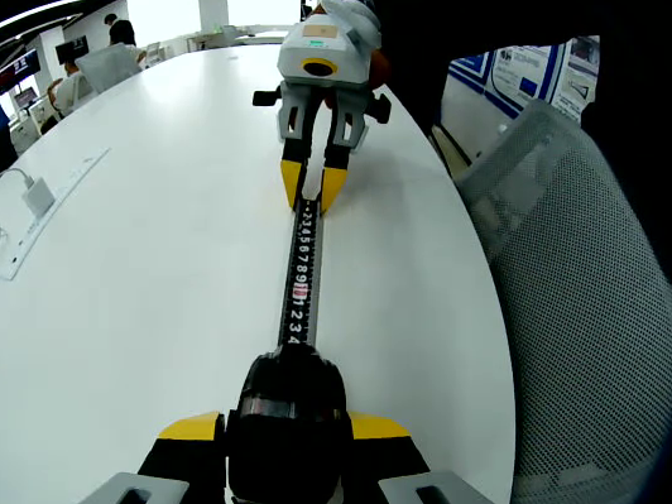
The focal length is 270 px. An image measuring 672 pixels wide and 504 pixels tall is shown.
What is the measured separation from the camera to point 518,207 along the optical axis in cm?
28.5

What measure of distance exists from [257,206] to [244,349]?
150mm

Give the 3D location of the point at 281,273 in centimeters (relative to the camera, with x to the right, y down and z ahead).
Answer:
(-4.5, 1.8, 21.7)

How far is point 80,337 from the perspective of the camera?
142 millimetres

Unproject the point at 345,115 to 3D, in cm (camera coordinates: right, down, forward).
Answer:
(1.3, -12.8, 22.9)

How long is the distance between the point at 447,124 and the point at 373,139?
7.157 feet

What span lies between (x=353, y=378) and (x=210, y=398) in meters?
0.100

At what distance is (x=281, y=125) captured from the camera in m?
0.234

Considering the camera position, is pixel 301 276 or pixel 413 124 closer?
pixel 301 276

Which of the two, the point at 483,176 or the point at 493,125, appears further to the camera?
the point at 493,125

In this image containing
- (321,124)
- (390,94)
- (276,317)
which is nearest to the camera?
(276,317)

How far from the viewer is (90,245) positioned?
203 millimetres

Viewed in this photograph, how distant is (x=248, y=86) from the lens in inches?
22.04

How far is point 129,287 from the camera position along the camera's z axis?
0.184 meters

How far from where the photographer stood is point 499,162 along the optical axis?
0.308 metres

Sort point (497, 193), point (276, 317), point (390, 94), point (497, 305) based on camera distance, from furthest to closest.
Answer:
point (390, 94), point (497, 193), point (497, 305), point (276, 317)

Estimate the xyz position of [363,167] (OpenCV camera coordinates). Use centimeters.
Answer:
(3.8, -11.1, 34.0)

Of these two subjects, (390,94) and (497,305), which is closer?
(497,305)

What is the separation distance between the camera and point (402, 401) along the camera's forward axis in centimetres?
16.6

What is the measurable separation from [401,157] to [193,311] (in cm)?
34.4

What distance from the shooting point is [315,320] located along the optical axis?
19.4cm

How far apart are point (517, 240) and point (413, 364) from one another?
0.214 m

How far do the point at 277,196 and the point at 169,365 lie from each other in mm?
197
